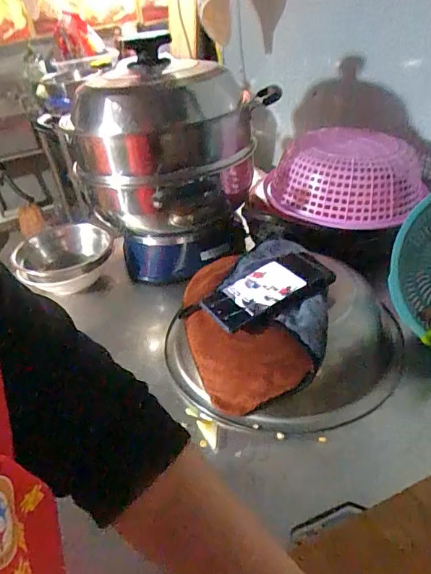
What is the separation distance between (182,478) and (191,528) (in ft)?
0.119

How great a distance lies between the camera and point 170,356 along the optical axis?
2.225ft

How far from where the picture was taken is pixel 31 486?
0.715 ft

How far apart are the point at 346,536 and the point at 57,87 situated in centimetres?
262.0

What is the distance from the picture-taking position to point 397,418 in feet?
1.853

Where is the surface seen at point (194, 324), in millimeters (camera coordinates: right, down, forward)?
(-29, 53, 612)

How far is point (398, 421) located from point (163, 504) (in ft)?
1.184

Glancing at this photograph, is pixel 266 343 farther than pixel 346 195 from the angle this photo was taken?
No

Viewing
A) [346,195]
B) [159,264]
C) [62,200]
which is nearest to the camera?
[346,195]

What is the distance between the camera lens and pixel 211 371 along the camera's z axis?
1.924 feet

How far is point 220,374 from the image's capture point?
0.580 metres

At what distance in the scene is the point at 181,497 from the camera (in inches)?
12.89

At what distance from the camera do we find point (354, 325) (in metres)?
0.578

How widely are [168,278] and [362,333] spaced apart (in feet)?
1.373

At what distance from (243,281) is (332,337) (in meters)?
0.144

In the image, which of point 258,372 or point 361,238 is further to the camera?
point 361,238

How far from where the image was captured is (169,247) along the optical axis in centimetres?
84.4

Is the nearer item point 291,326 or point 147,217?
point 291,326

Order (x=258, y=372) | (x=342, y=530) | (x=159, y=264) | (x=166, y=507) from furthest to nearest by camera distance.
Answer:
(x=159, y=264), (x=258, y=372), (x=342, y=530), (x=166, y=507)

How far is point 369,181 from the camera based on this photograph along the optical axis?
2.331ft

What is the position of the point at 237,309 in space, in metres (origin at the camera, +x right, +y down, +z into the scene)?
(0.030, 0.030, 0.582)

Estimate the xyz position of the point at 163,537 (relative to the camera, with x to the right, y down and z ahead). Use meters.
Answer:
(-0.039, 0.188, 0.325)

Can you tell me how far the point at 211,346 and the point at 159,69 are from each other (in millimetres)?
488
